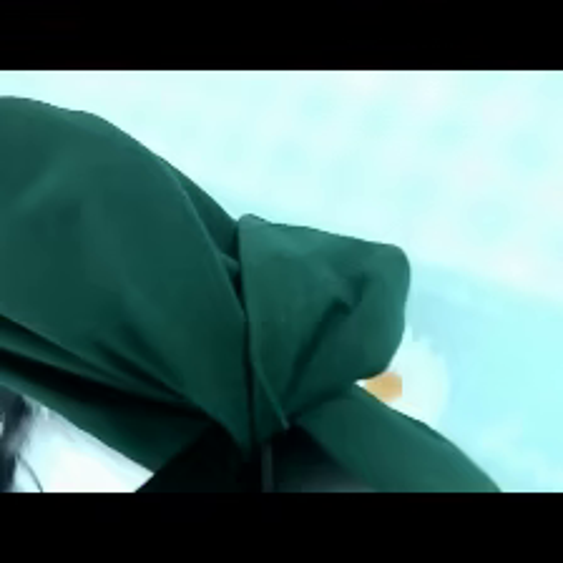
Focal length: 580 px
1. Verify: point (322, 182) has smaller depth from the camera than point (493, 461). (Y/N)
N
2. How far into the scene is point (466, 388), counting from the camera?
20.1 inches
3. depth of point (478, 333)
20.4 inches
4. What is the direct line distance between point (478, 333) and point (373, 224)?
5.6 inches
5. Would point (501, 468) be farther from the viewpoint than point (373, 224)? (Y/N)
N
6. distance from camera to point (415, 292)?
21.5 inches
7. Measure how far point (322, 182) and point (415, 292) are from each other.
5.9 inches
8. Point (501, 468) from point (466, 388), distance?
2.8 inches
